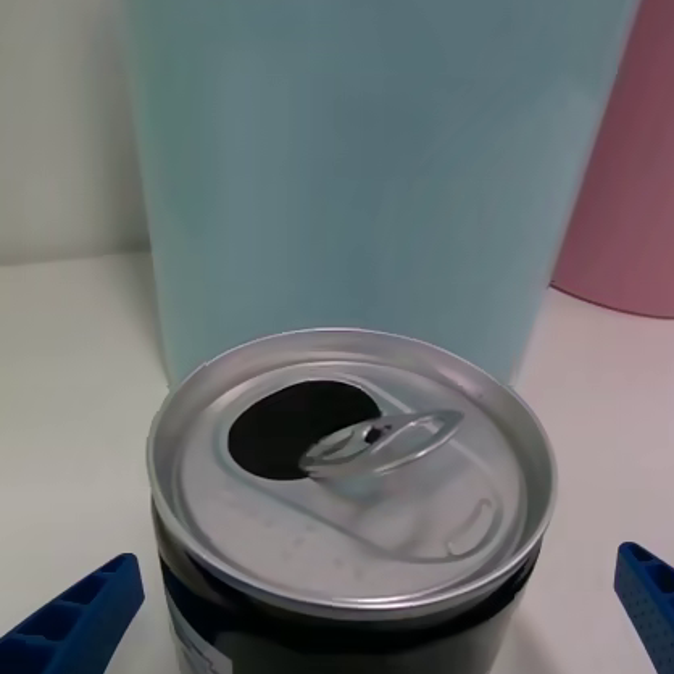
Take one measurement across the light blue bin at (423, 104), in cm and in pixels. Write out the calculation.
Physical size ≈ 13.4 cm
Edge pixels: (137, 124), (597, 124)
Apparent size = 597 − 137 = 460 px
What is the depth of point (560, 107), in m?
0.163
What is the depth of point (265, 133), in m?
0.157
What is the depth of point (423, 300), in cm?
18.2
